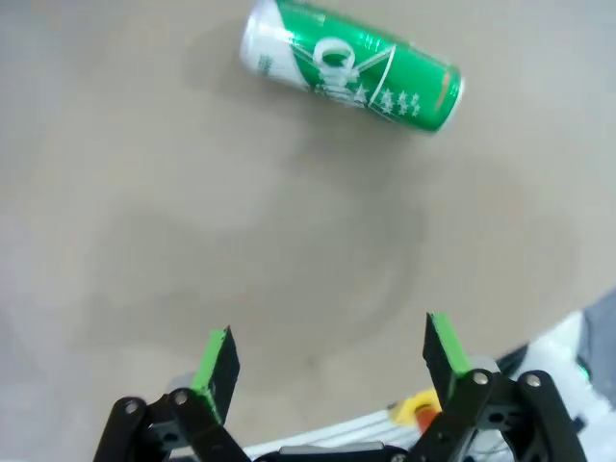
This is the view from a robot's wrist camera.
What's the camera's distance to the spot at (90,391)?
0.283 m
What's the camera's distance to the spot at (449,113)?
0.194 m
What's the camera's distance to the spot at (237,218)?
0.249 m
